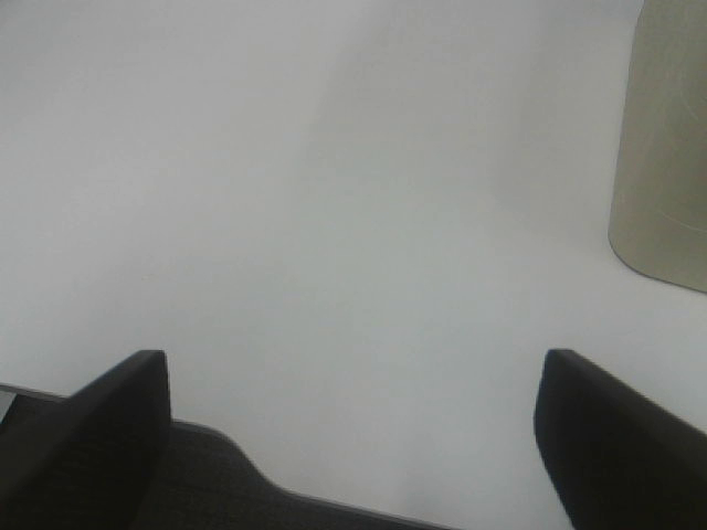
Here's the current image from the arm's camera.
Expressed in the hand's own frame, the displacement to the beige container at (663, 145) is nineteen centimetres to the right, one centimetre up and twenty-three centimetres forward.
